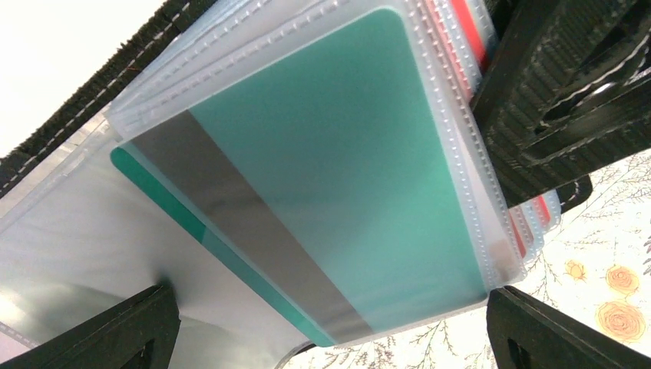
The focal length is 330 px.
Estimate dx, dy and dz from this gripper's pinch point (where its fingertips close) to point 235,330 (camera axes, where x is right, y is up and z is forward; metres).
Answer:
(-0.030, -0.011, 0.007)

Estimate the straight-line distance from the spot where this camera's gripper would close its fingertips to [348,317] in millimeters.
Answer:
6

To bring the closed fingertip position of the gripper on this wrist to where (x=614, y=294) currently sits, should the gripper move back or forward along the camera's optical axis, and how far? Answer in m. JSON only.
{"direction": "forward", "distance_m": 0.236}

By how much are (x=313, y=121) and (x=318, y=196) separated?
17 millimetres

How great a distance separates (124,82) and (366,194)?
5.4 centimetres

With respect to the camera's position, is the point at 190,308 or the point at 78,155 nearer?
the point at 78,155

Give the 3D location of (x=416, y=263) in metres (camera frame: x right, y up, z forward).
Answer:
(0.022, -0.019, 0.081)

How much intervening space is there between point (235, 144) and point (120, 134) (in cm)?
2.4

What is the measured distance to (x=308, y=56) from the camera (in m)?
0.057

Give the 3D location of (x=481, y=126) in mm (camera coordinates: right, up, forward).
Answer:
(30, 11, 65)

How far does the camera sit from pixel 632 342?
314 mm

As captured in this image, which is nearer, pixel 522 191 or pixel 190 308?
pixel 522 191

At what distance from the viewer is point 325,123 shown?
6.2cm

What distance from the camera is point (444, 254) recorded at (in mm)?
79

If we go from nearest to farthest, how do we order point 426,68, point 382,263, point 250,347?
point 426,68 → point 382,263 → point 250,347

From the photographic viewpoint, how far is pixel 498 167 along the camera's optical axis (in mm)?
69

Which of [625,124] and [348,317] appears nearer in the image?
[625,124]

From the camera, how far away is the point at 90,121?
6.8 cm

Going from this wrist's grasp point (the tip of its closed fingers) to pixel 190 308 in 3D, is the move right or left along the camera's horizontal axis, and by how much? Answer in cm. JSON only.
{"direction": "left", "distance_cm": 4.2}

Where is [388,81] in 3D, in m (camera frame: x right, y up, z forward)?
(0.011, 0.018, 0.058)

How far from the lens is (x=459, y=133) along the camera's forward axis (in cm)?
6.5

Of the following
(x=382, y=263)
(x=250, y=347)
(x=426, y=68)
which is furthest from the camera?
(x=250, y=347)

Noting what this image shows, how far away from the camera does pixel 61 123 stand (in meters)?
0.068

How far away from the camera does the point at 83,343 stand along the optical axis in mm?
61

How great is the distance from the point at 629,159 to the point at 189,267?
0.476 meters

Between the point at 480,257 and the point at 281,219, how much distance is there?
0.158ft

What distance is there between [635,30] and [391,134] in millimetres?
48
